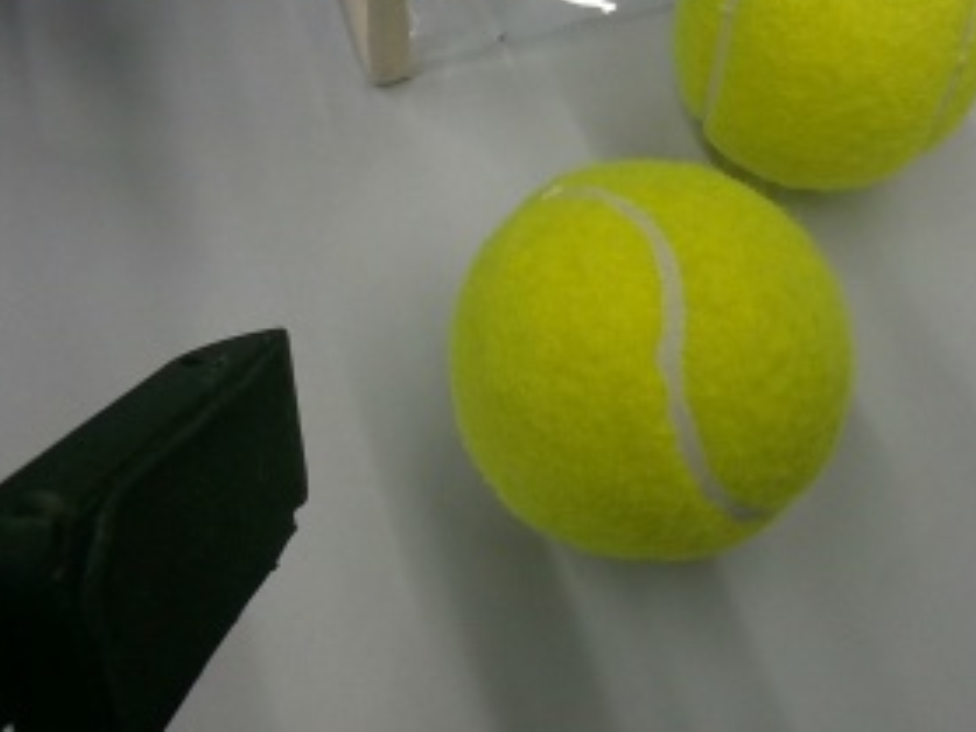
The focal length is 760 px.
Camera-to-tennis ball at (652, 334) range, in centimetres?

9.9cm

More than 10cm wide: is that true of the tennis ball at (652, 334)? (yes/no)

no

